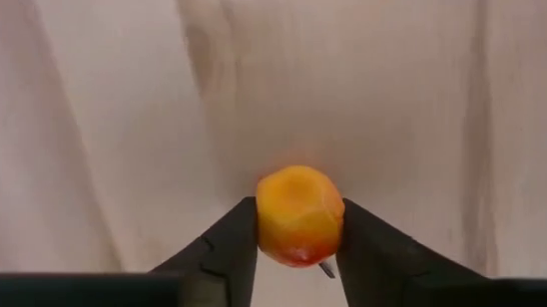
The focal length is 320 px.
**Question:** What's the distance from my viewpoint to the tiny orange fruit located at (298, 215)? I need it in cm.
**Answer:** Looks like 9.1 cm.

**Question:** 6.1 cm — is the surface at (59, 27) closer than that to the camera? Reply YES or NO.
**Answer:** NO.

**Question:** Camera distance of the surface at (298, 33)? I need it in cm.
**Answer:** It's 9.9 cm away.

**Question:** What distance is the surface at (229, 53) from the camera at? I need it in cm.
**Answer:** Maybe 10.1 cm.

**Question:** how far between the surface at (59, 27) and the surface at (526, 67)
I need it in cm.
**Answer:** Best guess: 14.7 cm.

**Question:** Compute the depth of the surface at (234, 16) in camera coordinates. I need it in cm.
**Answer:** Looks like 9.7 cm.

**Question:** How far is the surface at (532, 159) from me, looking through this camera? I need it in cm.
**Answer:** It's roughly 11.2 cm from the lens.

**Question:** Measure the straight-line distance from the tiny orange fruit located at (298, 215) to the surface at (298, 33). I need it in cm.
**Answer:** 5.5 cm

